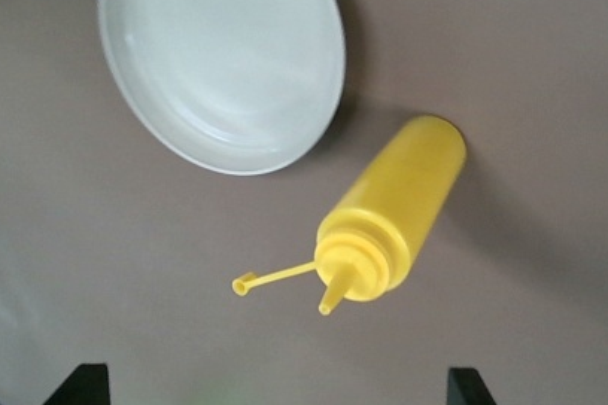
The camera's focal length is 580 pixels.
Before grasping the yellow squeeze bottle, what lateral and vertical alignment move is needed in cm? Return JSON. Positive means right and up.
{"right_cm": 3.5, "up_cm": 1.7}
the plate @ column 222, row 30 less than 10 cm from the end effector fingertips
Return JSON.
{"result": false}
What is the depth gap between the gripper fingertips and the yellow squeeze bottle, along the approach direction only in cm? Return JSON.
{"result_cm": 10.6}
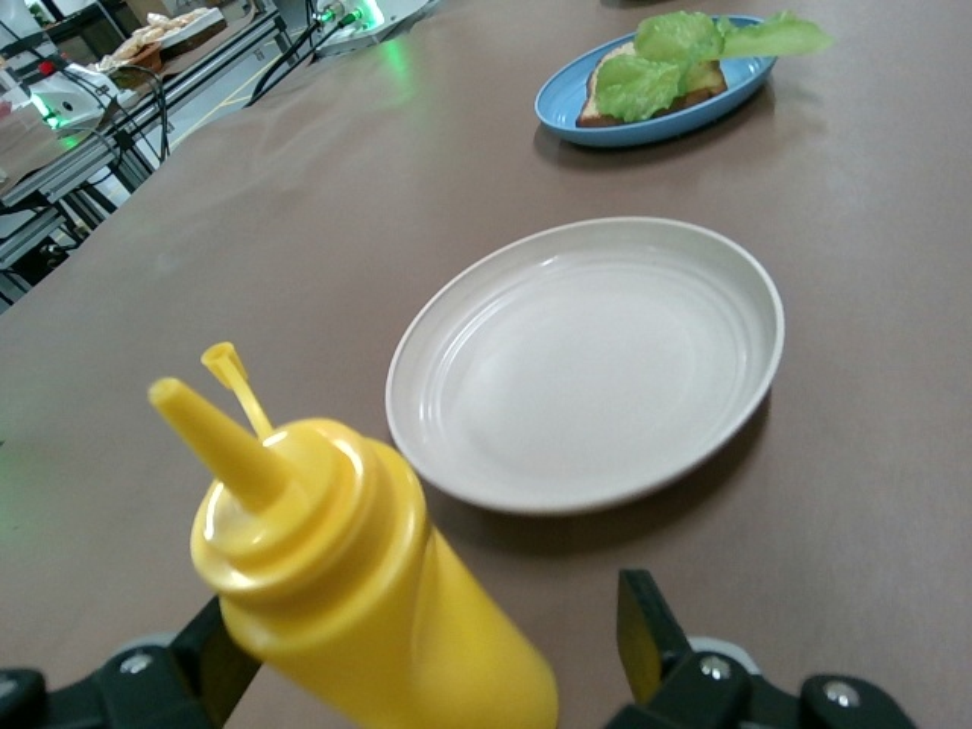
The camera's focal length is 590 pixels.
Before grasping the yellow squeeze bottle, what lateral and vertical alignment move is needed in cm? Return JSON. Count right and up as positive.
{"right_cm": -1.8, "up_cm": 2.8}
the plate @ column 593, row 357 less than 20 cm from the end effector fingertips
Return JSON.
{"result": true}
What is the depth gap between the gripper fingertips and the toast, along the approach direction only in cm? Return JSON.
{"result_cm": 33.8}
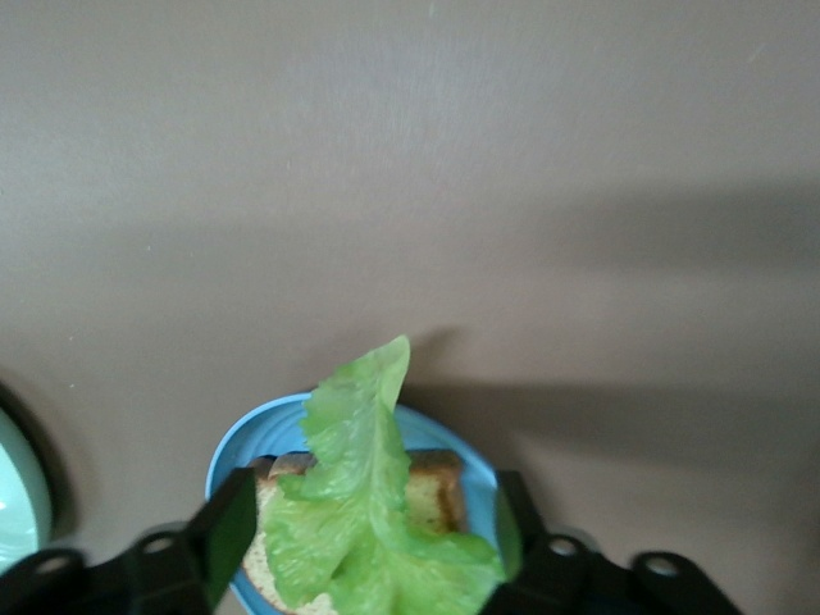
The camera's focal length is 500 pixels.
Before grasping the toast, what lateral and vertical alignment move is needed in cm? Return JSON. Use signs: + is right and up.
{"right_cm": 2.1, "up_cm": -3.6}
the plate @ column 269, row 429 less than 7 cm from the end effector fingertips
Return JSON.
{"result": false}
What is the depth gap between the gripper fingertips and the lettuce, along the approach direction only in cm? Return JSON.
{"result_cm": 6.4}
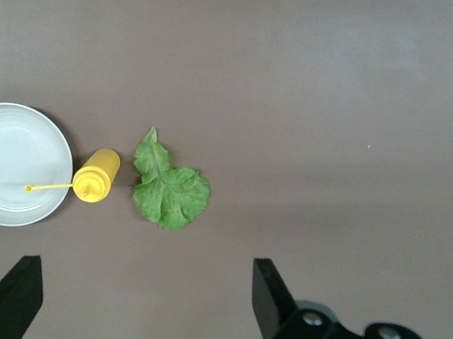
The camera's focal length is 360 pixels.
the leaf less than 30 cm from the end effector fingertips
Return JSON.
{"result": false}
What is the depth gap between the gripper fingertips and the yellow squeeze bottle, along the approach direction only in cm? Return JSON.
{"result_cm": 27.8}
